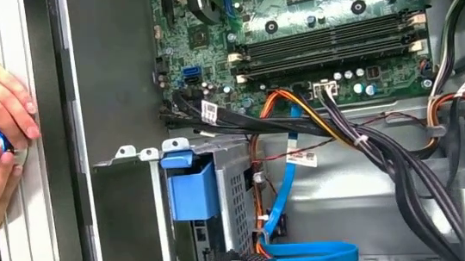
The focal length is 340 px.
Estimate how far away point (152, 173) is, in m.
0.206
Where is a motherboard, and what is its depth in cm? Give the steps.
Position in the image: (264, 9)
Opposite edges: (153, 21), (425, 21)
Span in the image = 425 - 153 = 272 px
Physical span ≈ 24.5 cm
Distance = focal length × physical span / span in the image = 340 × 24.5 / 272 = 30.6 cm
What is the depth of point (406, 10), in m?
0.266
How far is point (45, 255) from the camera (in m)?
0.442
